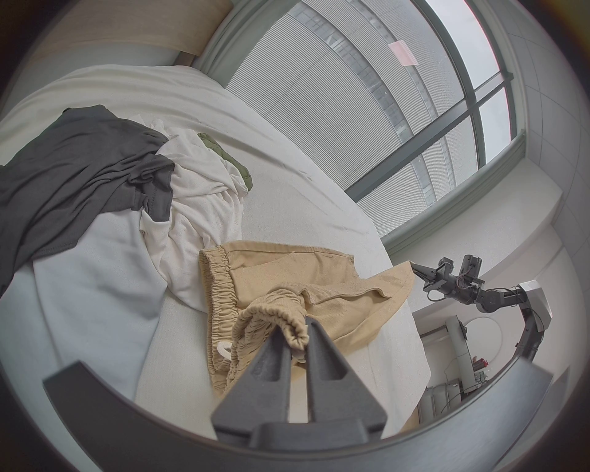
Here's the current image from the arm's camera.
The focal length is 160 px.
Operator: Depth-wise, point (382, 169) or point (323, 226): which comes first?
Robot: point (323, 226)
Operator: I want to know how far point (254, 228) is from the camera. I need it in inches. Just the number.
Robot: 11.3
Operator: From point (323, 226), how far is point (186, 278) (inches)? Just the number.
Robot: 16.9
